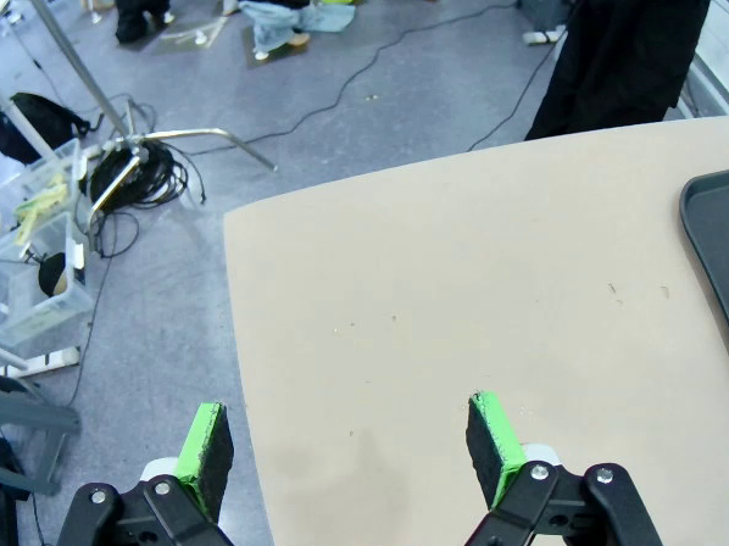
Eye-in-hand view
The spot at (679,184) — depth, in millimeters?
379 millimeters or so.
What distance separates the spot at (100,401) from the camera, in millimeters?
Roughly 1289 millimeters from the viewpoint.
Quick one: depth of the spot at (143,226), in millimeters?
Its depth is about 1551 millimeters.
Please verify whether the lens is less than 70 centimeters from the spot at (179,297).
no
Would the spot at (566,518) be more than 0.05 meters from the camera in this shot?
yes
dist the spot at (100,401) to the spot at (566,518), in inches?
About 62.3 inches apart.
